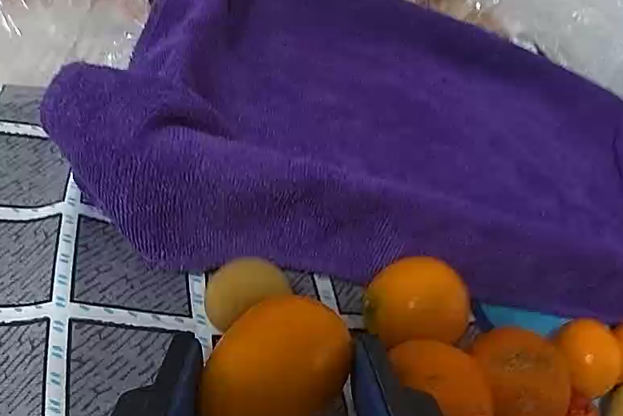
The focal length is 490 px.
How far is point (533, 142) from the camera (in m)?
0.278
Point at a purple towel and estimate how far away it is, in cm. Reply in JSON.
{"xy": [290, 116], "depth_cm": 21.9}
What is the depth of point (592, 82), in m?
0.320
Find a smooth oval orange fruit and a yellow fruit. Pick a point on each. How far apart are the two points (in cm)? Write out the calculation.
Smooth oval orange fruit: at (428, 366), depth: about 11.7 cm
Yellow fruit: at (281, 362), depth: about 10.9 cm
Difference across the image: about 3.8 cm
Depth difference = 11.7 - 10.9 = 0.8 cm
Distance = sqrt(difference across the image^2 + depth difference^2) = sqrt(3.8^2 + 0.8^2) = 3.9 cm
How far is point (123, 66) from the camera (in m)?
0.220
